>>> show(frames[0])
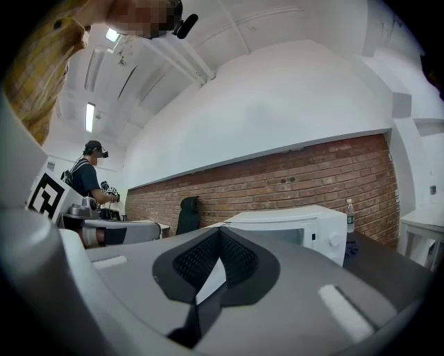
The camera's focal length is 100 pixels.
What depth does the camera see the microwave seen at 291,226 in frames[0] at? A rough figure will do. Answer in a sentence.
From where the picture was taken, the microwave seen at 291,226 in frames[0] is about 0.3 m away.
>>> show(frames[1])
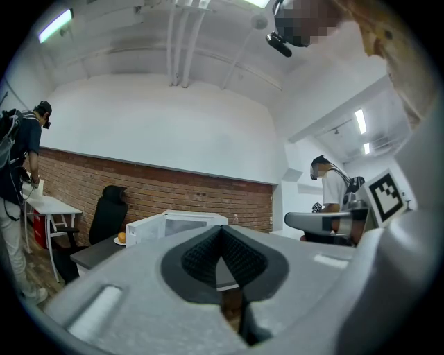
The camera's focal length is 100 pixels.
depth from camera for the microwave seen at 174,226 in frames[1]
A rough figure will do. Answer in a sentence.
The distance between the lens and the microwave seen at 174,226 in frames[1] is 0.7 m.
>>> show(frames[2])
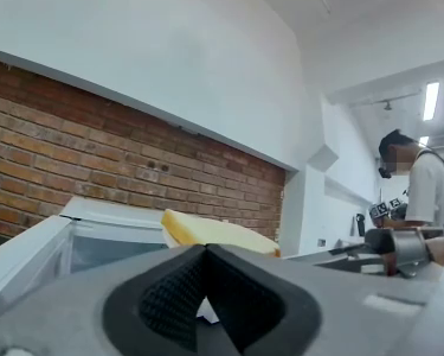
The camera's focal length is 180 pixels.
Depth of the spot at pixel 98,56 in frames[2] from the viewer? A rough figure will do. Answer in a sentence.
Looking through the camera, the spot at pixel 98,56 in frames[2] is about 0.5 m away.
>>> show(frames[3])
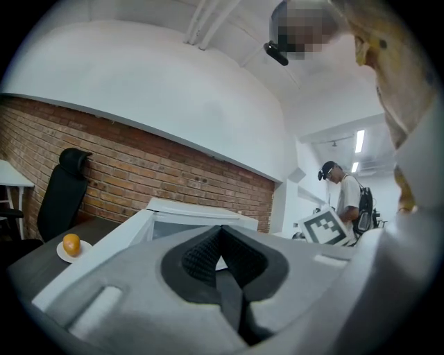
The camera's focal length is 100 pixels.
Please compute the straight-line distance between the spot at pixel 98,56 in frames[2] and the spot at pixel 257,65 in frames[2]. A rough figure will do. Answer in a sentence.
Going straight from the spot at pixel 98,56 in frames[2] to the spot at pixel 257,65 in frames[2] covers 1.0 m.
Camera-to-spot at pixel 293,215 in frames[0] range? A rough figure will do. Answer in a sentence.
The depth at the spot at pixel 293,215 in frames[0] is 0.3 m.
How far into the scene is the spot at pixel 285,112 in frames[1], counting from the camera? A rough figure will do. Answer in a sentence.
The distance from the camera to the spot at pixel 285,112 in frames[1] comes out to 1.6 m.
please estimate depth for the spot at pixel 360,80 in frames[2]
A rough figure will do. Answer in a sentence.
The spot at pixel 360,80 in frames[2] has a depth from the camera of 1.2 m.
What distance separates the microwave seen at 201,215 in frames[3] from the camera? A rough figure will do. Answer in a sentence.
From the lens, the microwave seen at 201,215 in frames[3] is about 0.3 m away.
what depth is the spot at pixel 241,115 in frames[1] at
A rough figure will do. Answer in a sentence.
The distance between the lens and the spot at pixel 241,115 in frames[1] is 1.6 m.
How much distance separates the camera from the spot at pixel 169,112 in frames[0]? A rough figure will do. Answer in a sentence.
The photo places the spot at pixel 169,112 in frames[0] at a depth of 1.6 m.
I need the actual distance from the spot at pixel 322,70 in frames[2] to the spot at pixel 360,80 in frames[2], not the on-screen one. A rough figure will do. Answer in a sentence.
distance from the spot at pixel 322,70 in frames[2] to the spot at pixel 360,80 in frames[2] is roughly 0.4 m
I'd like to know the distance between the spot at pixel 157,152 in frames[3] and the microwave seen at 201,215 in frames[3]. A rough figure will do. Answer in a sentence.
The microwave seen at 201,215 in frames[3] lies at a distance from the spot at pixel 157,152 in frames[3] of about 0.6 m.
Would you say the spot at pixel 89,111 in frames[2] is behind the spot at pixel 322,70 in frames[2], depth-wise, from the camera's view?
No.
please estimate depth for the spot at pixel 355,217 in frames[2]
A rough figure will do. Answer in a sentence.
The distance from the camera to the spot at pixel 355,217 in frames[2] comes out to 3.2 m.
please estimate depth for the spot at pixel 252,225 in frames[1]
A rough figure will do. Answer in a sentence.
The depth at the spot at pixel 252,225 in frames[1] is 1.3 m.
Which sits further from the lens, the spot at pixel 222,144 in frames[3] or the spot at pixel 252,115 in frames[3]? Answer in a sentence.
Depth comparison of the spot at pixel 252,115 in frames[3] and the spot at pixel 222,144 in frames[3]: the farther is the spot at pixel 252,115 in frames[3].
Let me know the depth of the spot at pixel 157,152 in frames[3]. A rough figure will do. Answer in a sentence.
The spot at pixel 157,152 in frames[3] sits 0.7 m from the camera.
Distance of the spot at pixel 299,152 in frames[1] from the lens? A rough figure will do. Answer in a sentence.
Judging by eye, the spot at pixel 299,152 in frames[1] is 1.9 m from the camera.
